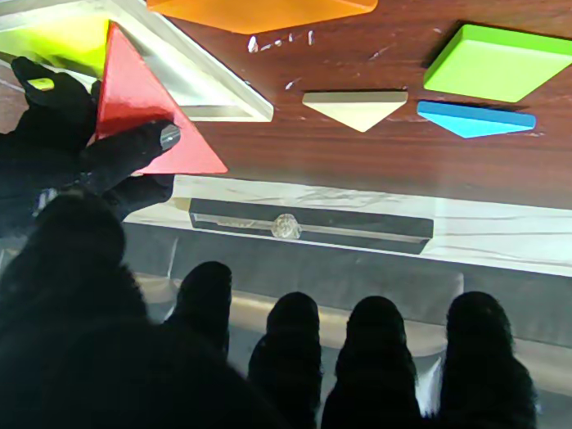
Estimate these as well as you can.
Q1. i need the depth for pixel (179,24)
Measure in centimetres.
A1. 22.0 cm

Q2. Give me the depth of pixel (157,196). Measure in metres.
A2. 0.311 m

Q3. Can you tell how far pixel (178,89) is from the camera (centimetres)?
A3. 28.7 cm

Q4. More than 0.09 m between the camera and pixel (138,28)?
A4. yes

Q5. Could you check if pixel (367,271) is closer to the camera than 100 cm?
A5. yes

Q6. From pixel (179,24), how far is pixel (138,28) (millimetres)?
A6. 21 mm

